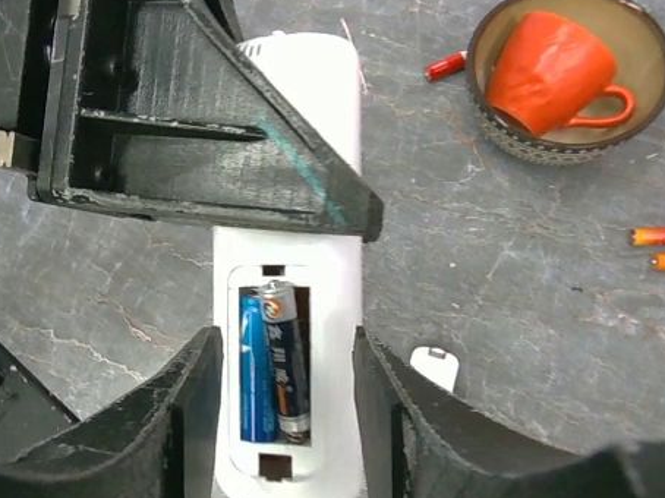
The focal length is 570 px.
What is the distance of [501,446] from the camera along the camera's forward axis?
3.03 inches

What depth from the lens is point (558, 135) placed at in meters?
0.356

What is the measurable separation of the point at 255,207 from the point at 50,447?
0.089 metres

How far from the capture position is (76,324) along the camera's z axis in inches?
14.32

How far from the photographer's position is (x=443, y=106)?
1.320 ft

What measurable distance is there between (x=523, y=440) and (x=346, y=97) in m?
0.113

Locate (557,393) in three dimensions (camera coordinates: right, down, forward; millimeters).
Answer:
(128, 83, 331)

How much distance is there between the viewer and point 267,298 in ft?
0.518

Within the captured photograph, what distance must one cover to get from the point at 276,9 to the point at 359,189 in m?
0.342

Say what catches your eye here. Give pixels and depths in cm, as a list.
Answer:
- white remote control [327, 302]: 16.1 cm

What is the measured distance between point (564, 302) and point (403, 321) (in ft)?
0.315

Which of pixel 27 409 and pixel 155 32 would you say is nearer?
pixel 155 32

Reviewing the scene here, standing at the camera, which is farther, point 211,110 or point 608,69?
point 608,69

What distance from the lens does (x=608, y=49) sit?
1.178ft

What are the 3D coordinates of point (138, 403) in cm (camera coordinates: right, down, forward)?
(-3.3, 2.6, 9.4)

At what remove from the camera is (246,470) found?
0.161 m

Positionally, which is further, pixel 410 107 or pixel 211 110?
pixel 410 107

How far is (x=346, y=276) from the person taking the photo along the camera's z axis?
164 millimetres
